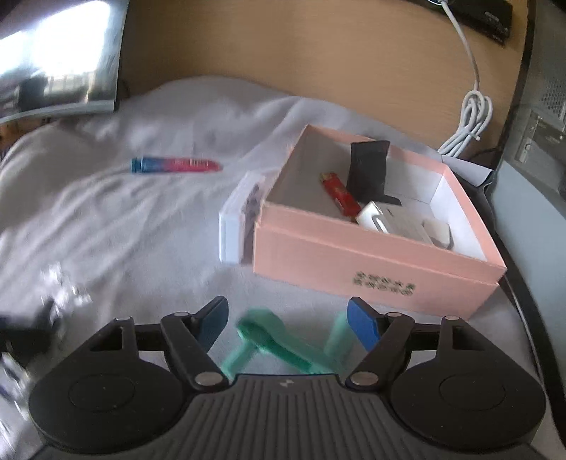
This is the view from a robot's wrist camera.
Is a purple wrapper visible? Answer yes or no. no
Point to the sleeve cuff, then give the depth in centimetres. not in frame
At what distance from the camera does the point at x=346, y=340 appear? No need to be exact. 16 centimeters
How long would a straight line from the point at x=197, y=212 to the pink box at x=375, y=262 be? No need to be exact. 17 centimeters
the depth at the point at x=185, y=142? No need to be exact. 33 centimeters
